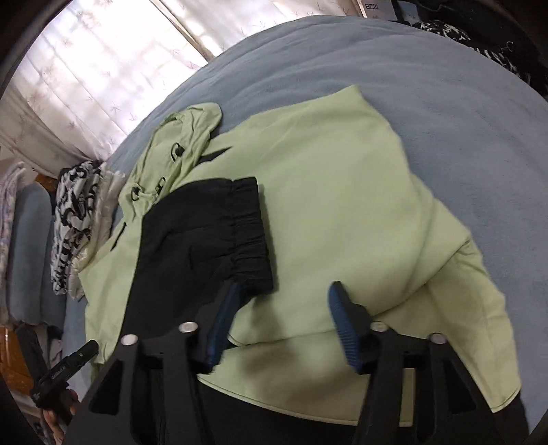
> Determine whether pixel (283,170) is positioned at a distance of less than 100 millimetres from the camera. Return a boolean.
false
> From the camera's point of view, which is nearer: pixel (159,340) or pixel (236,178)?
pixel (159,340)
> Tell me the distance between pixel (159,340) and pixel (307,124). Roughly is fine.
approx. 220 millimetres
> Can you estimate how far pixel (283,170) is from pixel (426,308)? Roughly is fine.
approx. 160 millimetres
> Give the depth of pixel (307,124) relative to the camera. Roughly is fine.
approx. 200 millimetres
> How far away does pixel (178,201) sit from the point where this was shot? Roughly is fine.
approx. 230 millimetres
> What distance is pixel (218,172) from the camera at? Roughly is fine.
approx. 233 millimetres
